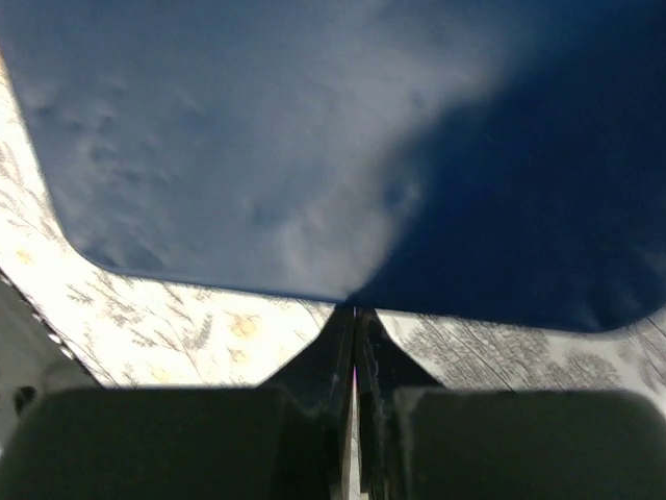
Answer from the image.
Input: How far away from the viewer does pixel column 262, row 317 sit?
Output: 21.8 centimeters
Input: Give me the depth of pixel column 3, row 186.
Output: 23.5 centimeters
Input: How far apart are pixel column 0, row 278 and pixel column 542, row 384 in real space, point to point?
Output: 28.8 centimeters
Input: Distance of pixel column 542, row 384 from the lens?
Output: 18.8 centimeters
